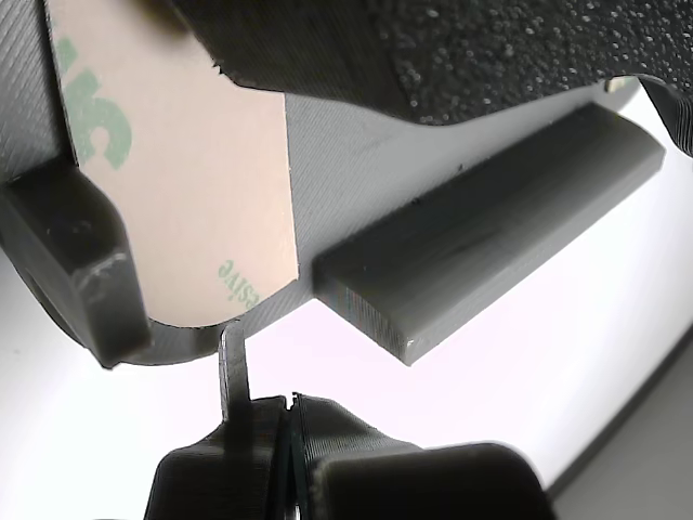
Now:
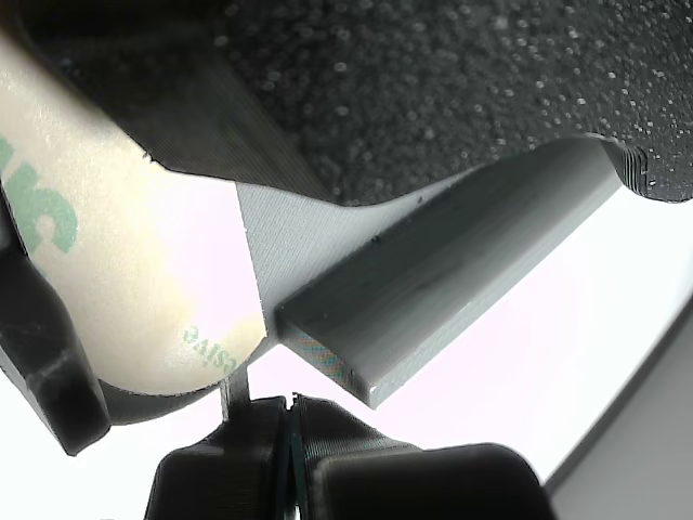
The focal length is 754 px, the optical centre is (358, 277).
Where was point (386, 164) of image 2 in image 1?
[465, 79]
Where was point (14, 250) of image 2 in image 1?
[64, 160]
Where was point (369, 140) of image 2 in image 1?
[453, 50]
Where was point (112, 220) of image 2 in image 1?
[166, 140]
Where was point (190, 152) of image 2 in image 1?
[266, 58]
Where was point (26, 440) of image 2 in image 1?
[37, 395]
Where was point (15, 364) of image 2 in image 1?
[59, 260]
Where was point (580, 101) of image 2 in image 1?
[648, 39]
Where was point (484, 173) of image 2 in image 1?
[523, 149]
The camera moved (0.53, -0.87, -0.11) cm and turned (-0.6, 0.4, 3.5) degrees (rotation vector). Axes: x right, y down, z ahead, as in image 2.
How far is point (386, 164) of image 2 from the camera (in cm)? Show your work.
Match in image 1: (465, 79)
Lens distortion: too large to triangulate
Depth: about 6.3 cm
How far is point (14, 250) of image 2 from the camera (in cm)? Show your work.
Match in image 1: (64, 160)
Lens distortion: too large to triangulate
Depth: about 7.7 cm
